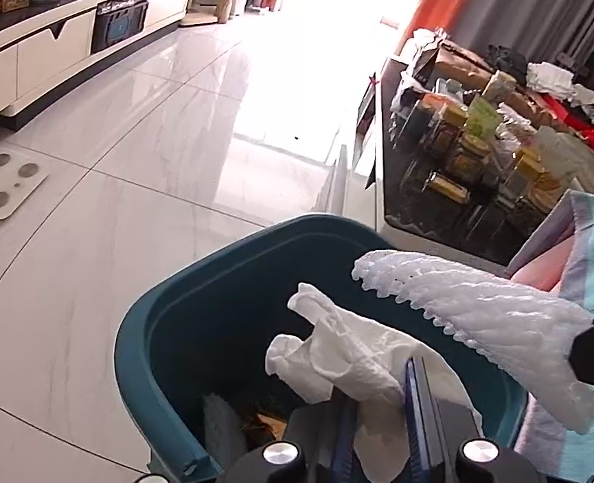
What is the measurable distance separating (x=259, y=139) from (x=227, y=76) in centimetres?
60.7

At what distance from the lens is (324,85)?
2325 mm

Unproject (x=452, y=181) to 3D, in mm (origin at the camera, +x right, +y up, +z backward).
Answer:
(373, 148, -964)

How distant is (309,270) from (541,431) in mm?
171

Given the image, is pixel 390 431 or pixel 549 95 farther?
pixel 549 95

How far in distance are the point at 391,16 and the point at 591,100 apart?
1808mm

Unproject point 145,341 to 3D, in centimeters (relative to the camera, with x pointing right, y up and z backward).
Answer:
(-7.3, -4.6, -18.8)

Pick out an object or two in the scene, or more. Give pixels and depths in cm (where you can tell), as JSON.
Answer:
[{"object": "floor", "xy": [115, 165], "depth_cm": 128.6}, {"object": "crumpled tissue", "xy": [334, 357], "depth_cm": 11.1}, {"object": "teal bin", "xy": [183, 316]}]

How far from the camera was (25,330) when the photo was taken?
2.589ft

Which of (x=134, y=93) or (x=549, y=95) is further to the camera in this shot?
(x=549, y=95)

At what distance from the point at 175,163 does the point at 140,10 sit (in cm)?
98.7

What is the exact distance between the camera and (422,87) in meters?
1.41

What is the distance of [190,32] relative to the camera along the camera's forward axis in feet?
7.79

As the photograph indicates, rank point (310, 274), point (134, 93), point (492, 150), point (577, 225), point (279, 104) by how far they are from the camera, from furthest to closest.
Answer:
point (279, 104)
point (134, 93)
point (492, 150)
point (577, 225)
point (310, 274)

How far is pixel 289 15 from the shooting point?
10.795 ft

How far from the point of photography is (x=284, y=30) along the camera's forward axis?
2913 mm

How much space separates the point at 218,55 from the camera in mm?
2216

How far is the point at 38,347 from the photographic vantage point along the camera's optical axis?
772mm
